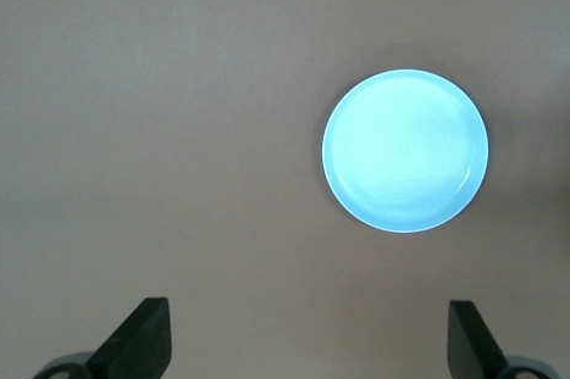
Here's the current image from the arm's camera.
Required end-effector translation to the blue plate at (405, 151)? Right by 87 millimetres, up by 25 millimetres, forward by 379 millimetres.
